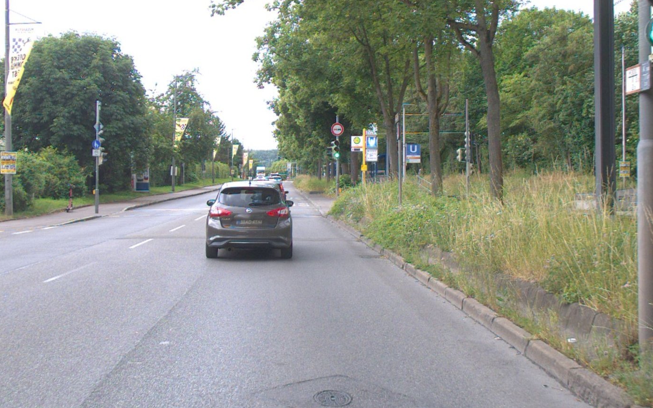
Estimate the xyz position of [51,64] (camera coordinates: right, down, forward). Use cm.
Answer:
(-1630, -787, 4448)

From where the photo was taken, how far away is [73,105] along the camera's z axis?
44.5 m

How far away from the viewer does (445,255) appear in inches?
513

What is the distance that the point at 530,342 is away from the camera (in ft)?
23.3

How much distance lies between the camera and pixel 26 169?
109ft

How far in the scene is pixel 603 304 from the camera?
6800 millimetres

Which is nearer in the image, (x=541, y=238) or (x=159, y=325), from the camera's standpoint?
(x=159, y=325)

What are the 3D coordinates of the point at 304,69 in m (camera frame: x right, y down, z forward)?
(-0.90, -5.18, 30.72)

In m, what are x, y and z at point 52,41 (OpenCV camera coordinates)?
(-17.36, -9.78, 47.49)

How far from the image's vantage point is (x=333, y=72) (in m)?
30.3

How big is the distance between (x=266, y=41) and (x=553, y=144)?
31961 millimetres

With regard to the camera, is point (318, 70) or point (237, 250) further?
point (318, 70)

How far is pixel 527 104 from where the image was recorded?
67.4m

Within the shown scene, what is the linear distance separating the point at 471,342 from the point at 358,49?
24152 millimetres

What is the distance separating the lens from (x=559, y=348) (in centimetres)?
662

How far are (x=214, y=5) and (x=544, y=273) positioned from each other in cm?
1029

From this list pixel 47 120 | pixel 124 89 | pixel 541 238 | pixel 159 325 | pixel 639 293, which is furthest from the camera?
pixel 124 89

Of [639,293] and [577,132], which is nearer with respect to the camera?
[639,293]

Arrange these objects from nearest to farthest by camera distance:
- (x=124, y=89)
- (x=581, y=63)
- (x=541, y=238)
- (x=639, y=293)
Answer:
(x=639, y=293) < (x=541, y=238) < (x=124, y=89) < (x=581, y=63)

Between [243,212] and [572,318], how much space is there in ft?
27.5

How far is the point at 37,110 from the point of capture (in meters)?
44.9

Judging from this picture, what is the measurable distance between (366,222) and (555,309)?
16.5 meters

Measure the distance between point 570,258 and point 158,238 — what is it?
47.5 feet
